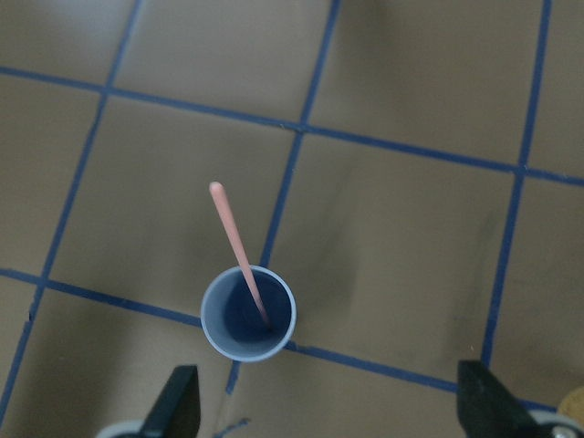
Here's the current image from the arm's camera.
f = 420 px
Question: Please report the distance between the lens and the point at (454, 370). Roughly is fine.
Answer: Approximately 43 cm.

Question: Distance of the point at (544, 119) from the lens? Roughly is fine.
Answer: Looks like 43 cm.

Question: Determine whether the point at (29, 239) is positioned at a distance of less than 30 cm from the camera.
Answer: no

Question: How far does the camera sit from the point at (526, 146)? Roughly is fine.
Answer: It's about 44 cm away.

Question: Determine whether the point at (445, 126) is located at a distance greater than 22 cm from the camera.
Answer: yes

